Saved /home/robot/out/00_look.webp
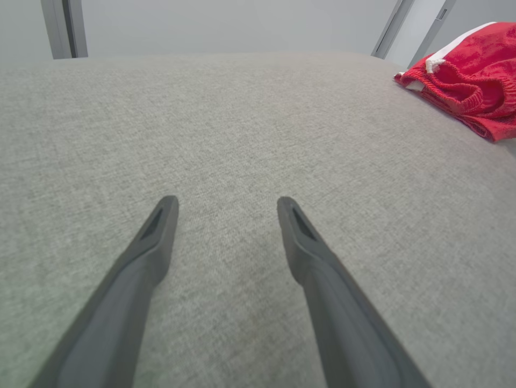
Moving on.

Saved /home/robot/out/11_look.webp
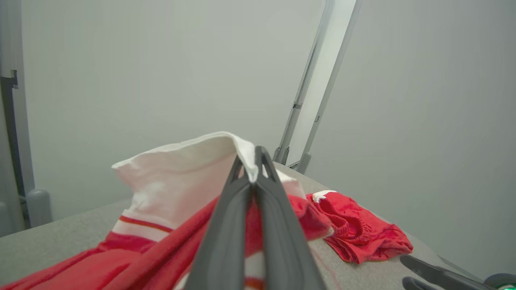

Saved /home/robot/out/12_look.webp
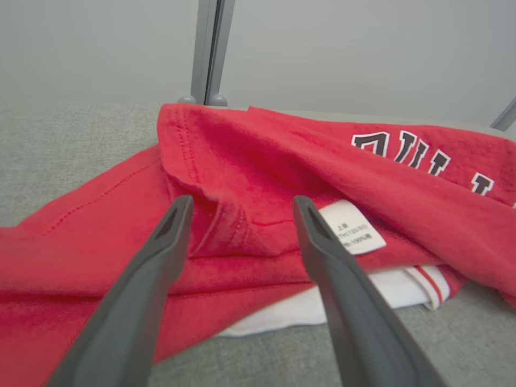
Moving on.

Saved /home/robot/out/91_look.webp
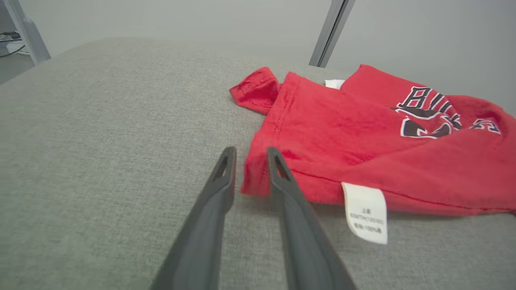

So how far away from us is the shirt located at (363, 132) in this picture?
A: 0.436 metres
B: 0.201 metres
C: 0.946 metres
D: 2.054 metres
B

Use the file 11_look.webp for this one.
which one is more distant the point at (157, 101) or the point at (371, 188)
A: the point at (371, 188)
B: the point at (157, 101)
A

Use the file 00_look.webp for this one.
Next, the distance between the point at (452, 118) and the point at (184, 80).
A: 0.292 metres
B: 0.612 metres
A

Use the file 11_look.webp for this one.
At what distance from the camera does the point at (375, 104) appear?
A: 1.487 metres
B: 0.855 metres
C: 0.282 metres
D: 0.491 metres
B

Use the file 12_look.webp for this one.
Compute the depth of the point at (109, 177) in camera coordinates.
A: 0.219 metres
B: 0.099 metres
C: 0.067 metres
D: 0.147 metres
D

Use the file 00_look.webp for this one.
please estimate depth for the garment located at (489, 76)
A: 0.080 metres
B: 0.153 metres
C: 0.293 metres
C

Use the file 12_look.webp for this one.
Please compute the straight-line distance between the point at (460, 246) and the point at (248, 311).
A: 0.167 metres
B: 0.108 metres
B

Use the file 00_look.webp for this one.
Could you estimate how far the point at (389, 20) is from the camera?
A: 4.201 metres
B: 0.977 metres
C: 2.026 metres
B

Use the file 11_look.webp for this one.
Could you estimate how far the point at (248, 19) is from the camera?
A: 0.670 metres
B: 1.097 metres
A

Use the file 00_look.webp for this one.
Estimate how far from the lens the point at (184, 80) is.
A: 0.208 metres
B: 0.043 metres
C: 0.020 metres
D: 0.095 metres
A

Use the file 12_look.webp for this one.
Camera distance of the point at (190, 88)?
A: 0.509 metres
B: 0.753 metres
A

